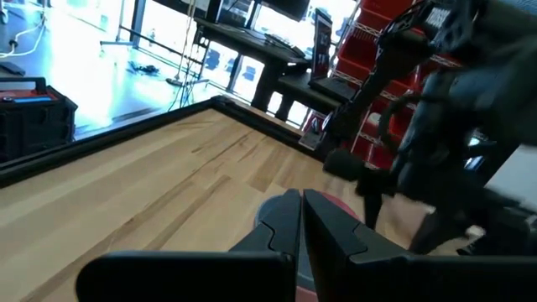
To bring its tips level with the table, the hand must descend 23.4 cm.
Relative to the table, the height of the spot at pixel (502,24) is 36.0 cm.
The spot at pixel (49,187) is 0.0 cm above the table.
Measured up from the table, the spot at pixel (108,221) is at 0.0 cm.
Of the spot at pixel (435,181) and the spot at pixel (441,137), the spot at pixel (435,181) is lower.
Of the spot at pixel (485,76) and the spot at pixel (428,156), the spot at pixel (428,156) is lower.
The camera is 29.2 cm above the table.
